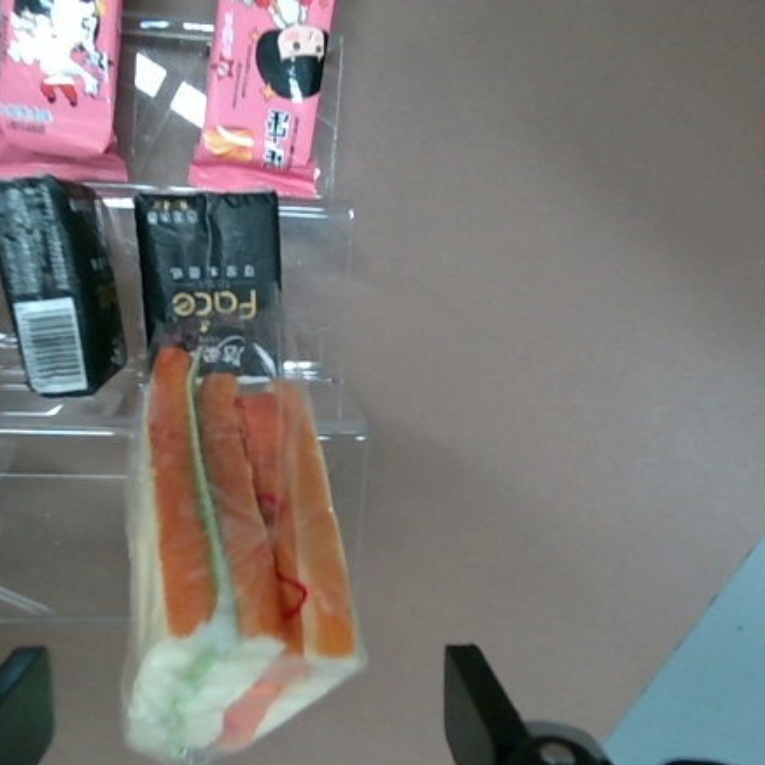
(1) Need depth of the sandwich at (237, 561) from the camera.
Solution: approx. 15 cm
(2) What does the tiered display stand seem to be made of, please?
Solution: It seems to be made of clear plastic, such as acrylic.
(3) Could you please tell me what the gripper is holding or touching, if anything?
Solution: The gripper doesn't appear to be holding or touching anything.
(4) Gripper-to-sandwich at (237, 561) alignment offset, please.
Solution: left by 0 cm and up by 2 cm
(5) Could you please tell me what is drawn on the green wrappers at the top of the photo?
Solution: Those wrappers are pink, with cartoon characters on them.
